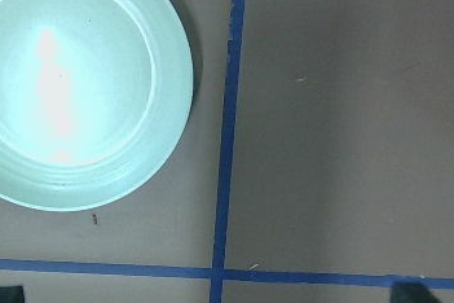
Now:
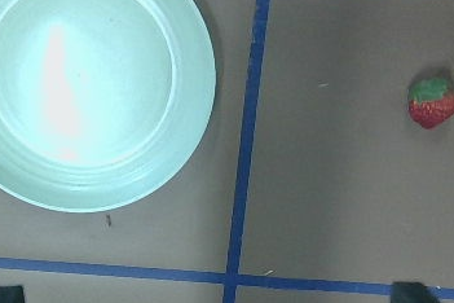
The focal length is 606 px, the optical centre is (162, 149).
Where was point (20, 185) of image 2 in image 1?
[5, 186]
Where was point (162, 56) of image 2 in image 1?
[141, 55]
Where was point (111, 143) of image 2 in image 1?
[94, 142]
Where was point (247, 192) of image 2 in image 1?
[230, 187]
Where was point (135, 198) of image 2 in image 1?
[118, 196]
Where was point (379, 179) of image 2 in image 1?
[360, 171]
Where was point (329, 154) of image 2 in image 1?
[309, 148]
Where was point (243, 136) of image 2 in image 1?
[224, 132]
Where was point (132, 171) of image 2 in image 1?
[115, 169]
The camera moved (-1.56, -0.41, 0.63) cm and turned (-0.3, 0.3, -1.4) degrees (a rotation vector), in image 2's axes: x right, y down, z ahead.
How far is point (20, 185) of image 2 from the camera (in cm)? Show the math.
Match in image 1: (5, 186)
Lens distortion: small
Corrected for the turn = (5, 186) rotated by (0.3, -0.3, 1.4) degrees = (1, 179)
Parallax in x = 1 - 20 = -19 px
Pixels from centre = 1 - 162 = -161 px
Depth = (focal length × move right - pixels from centre × move ahead) / parallax = (606 × (-1.56) - (-161) × 0.63) / (-19) = (-945.36 - (-101.43)) / (-19) = -843.93 / (-19) = 44.4 cm
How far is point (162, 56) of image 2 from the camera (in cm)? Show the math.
Match in image 1: (141, 55)
Lens distortion: small
Corrected for the turn = (141, 55) rotated by (0.3, -0.3, 1.4) degrees = (140, 51)
Parallax in x = 140 - 162 = -22 px
Pixels from centre = 140 - 162 = -22 px
Depth = (focal length × move right - pixels from centre × move ahead) / parallax = (606 × (-1.56) - (-22) × 0.63) / (-22) = (-945.36 - (-13.86)) / (-22) = -931.5 / (-22) = 42.3 cm
